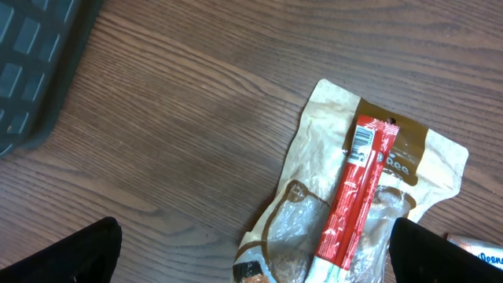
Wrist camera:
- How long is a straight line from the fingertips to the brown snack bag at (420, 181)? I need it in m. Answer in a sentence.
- The gap from the gripper tips to the brown snack bag at (420, 181) is around 0.197 m.
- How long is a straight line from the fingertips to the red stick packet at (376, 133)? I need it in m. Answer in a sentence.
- The gap from the gripper tips to the red stick packet at (376, 133) is around 0.164 m.
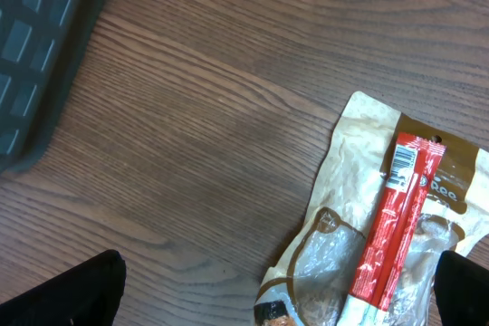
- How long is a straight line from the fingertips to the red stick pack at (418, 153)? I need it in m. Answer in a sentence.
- The gap from the gripper tips to the red stick pack at (418, 153) is around 0.164 m.
